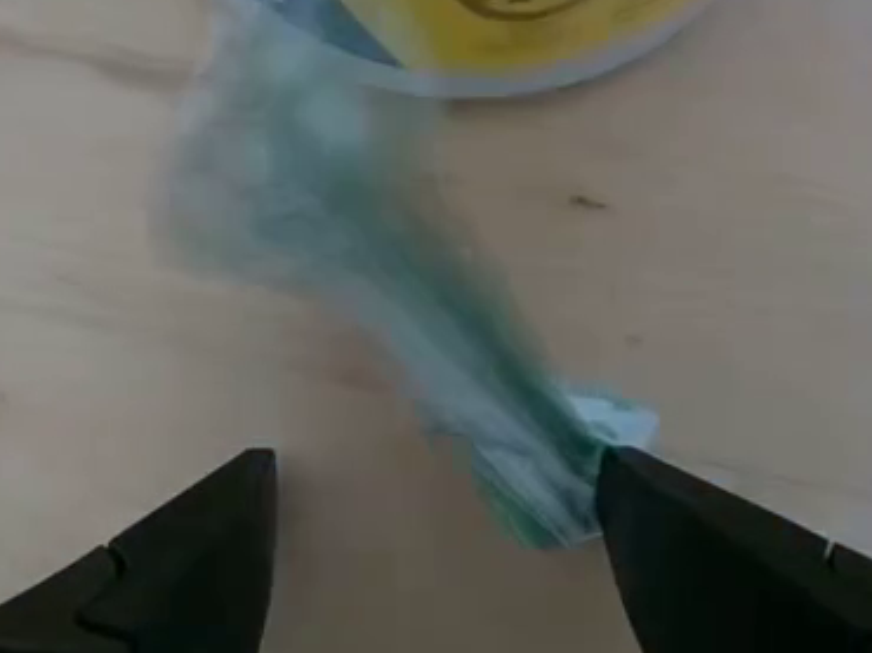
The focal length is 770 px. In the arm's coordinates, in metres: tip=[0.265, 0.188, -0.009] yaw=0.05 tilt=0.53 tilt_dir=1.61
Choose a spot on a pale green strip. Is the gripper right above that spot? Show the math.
Pale green strip: pixel (382, 309)
Going straight down, the gripper lands at: (434, 473)
Offset right in the image ≈ -0.007 m
Offset up in the image ≈ 0.024 m
Image right, in the arm's axes = (cos(yaw), sin(yaw)) = (cos(0.05), sin(0.05)) = (0.999, 0.050)
Image up, in the arm's axes = (-sin(yaw), cos(yaw)) = (-0.050, 0.999)
Move = offset right × image right + offset up × image up = -0.007 × (0.999, 0.050) + 0.024 × (-0.050, 0.999) = (-0.008, 0.024) m
Goal = tip + move = (0.265, 0.188) + (-0.008, 0.024) = (0.257, 0.212) m
Distance to move = √((-0.008)² + 0.024²) = 0.025 m
Lined up (within 0.02 m)? 0.025 ≥ 0.02, so no
